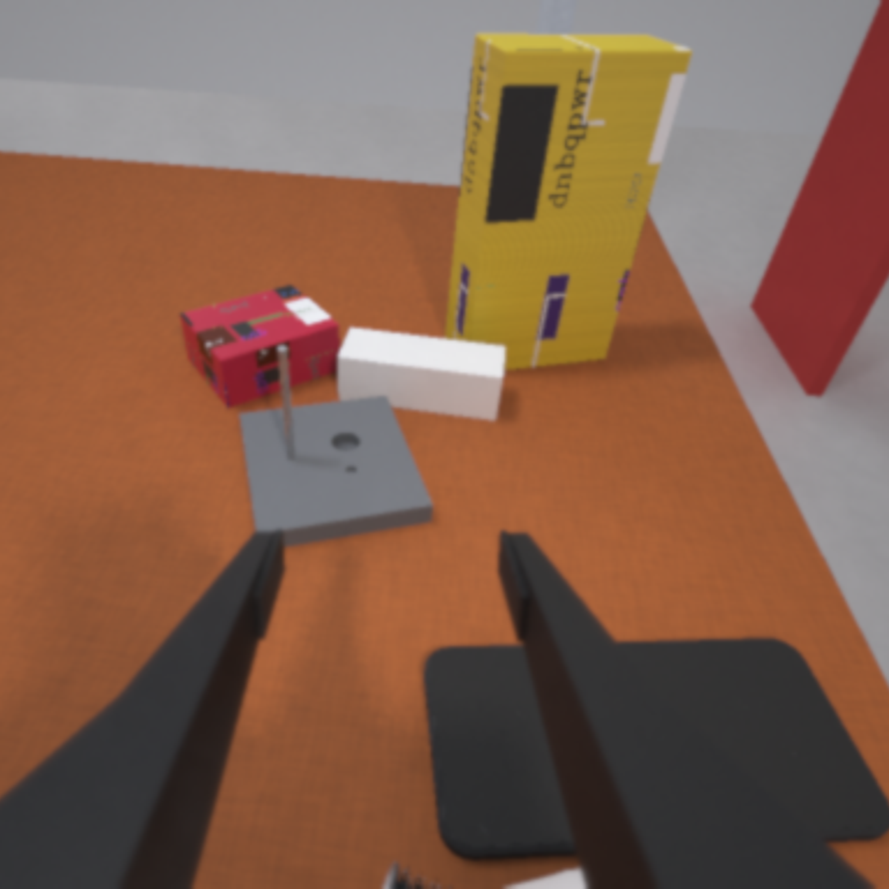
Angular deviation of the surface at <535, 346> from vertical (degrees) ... 0
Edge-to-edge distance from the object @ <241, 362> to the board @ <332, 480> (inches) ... 0.9
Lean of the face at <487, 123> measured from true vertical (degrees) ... 1
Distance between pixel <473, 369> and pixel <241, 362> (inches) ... 5.2
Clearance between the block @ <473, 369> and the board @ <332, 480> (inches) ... 0.2
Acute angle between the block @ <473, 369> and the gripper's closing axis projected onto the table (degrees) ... 10
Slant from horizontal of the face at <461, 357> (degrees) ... 0
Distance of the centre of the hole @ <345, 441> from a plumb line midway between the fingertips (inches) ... 7.3
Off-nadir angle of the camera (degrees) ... 50
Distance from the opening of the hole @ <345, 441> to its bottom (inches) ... 0.3
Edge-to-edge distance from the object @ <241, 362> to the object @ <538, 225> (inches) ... 3.1
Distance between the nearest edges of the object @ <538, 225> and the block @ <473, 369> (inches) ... 0.4
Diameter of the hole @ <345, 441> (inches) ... 0.6
